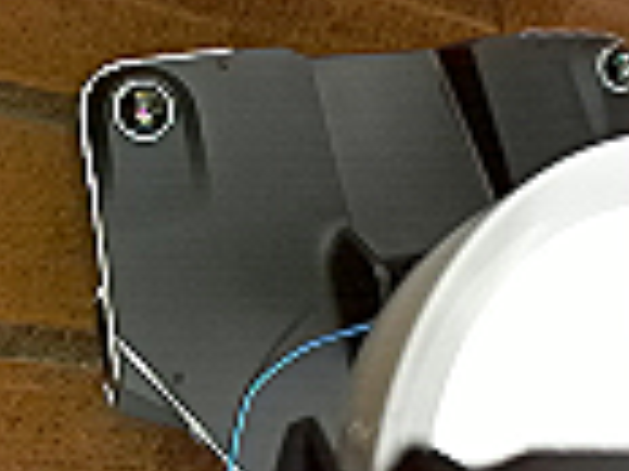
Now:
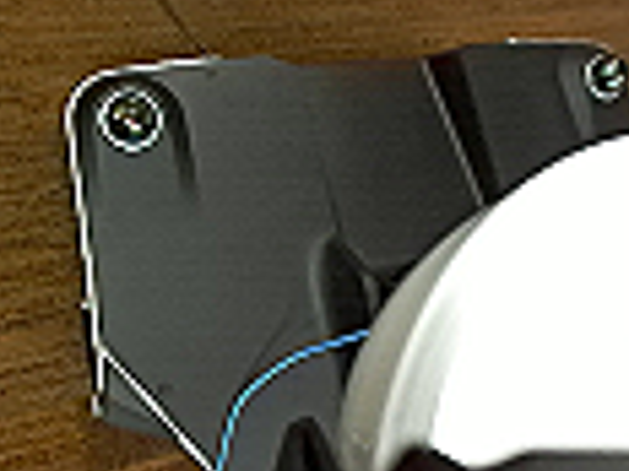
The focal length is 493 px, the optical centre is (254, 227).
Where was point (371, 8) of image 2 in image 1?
out of view
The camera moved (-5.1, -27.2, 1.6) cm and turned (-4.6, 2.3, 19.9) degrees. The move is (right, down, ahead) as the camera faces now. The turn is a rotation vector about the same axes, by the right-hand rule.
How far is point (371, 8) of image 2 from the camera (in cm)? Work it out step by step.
In image 1: out of view, so can't triangulate
Depth by eye ≈ 69.0 cm
